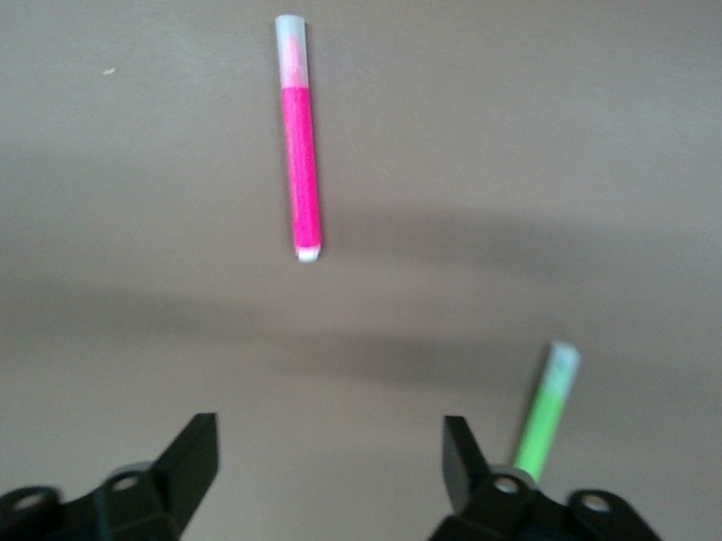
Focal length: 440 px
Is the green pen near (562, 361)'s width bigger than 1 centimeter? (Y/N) Y
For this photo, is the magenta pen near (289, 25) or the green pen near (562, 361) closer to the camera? The magenta pen
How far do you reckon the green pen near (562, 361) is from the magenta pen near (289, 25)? About 27.1 centimeters
